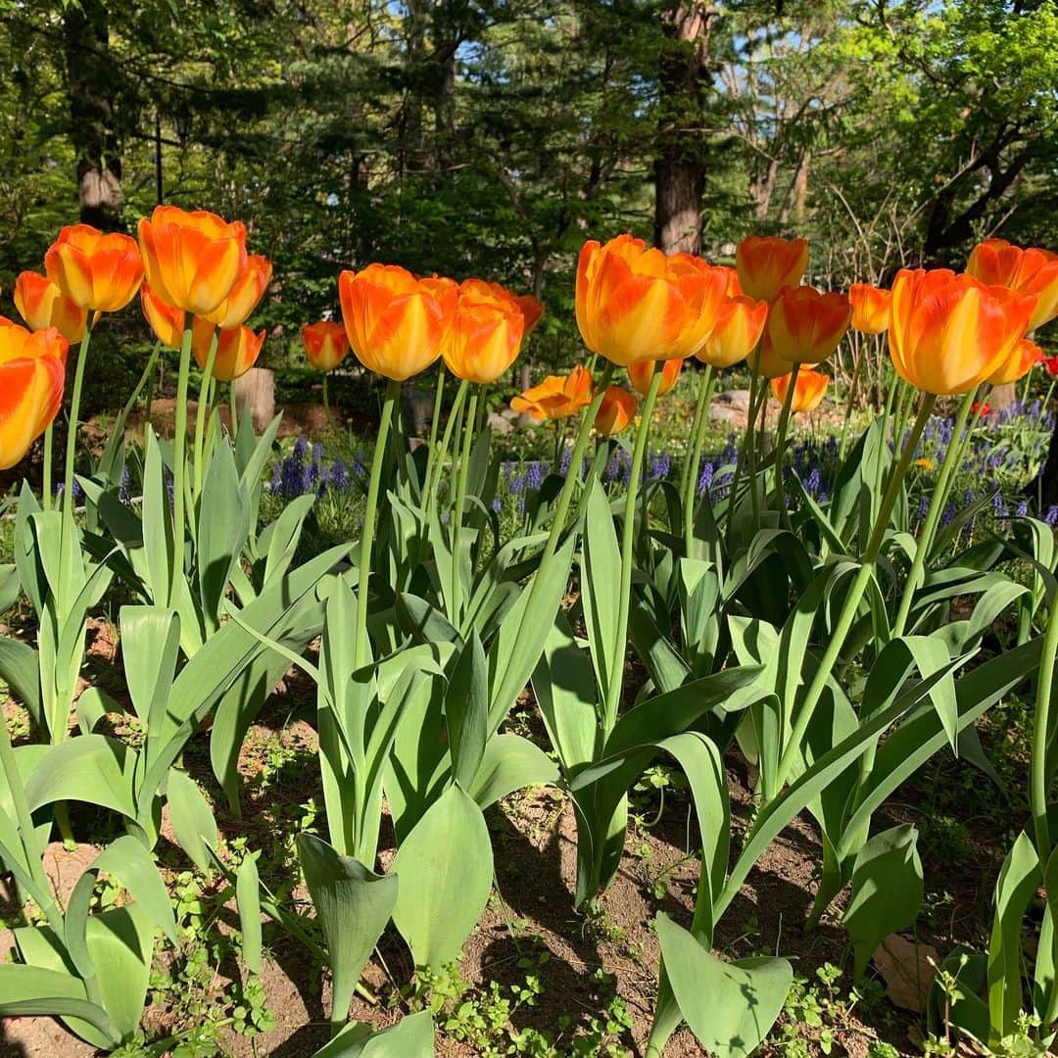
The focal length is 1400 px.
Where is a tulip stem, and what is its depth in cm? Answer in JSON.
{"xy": [849, 599], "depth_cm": 76.8}
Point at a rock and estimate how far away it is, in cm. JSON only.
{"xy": [907, 970], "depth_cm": 82.9}
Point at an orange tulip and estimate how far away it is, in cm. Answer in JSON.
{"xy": [645, 301], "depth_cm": 71.3}
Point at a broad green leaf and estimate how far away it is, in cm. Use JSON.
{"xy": [346, 912], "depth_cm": 70.5}
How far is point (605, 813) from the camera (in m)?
0.83
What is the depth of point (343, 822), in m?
0.81
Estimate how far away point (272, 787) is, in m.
1.00
